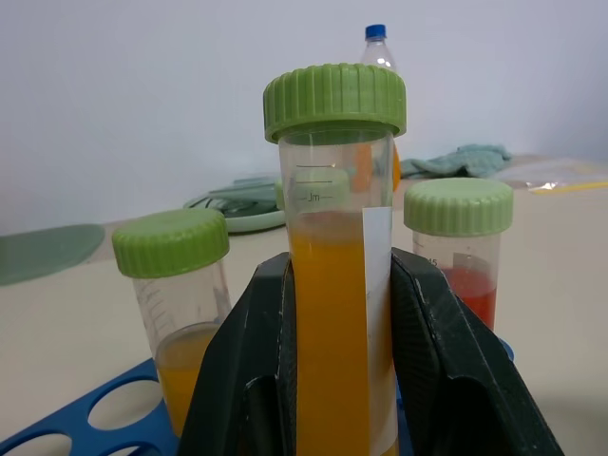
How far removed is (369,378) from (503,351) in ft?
0.108

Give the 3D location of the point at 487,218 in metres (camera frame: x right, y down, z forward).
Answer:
(0.058, -0.004, 0.119)

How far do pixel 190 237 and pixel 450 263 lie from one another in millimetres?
85

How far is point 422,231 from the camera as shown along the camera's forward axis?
126 millimetres

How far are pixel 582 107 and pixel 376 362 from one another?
3.330ft

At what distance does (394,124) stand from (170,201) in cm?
60.5

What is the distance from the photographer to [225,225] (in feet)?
0.427

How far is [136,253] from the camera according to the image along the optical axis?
0.356ft

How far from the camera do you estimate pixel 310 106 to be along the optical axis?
7.6 cm

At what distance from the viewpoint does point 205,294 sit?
12.5 cm

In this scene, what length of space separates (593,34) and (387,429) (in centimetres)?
102.8

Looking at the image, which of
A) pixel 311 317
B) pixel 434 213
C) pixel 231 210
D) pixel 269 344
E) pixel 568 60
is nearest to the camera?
pixel 269 344

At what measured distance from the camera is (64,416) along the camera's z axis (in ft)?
0.494

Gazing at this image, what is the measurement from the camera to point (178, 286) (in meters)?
0.116

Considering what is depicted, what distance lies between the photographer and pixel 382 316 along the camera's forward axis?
8.4cm

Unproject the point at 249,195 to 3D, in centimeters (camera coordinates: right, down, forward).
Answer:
(-7.5, -4.5, 50.2)

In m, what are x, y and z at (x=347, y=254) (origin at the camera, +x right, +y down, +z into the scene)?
(0.009, 0.005, 0.080)

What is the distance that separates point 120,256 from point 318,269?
0.064 m

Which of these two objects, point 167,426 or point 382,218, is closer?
point 382,218

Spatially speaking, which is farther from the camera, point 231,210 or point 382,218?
point 231,210

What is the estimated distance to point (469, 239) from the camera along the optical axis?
0.121 m

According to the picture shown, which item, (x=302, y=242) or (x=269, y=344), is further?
(x=302, y=242)

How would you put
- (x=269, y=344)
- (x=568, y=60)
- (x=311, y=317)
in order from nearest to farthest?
(x=269, y=344), (x=311, y=317), (x=568, y=60)
